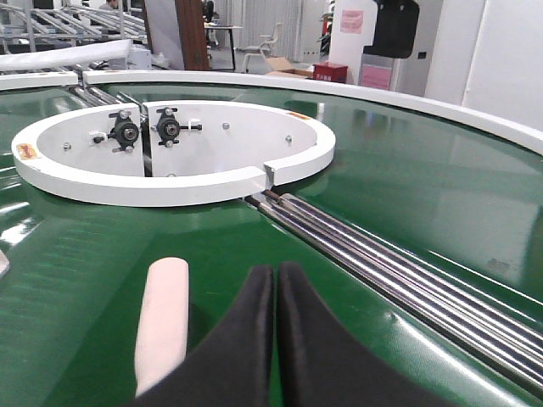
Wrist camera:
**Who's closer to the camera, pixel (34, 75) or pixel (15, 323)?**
Pixel (15, 323)

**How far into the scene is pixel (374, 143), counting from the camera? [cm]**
Approximately 101.6 cm

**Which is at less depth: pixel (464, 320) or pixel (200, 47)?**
Pixel (464, 320)

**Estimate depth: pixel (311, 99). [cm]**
Approximately 147.4 cm

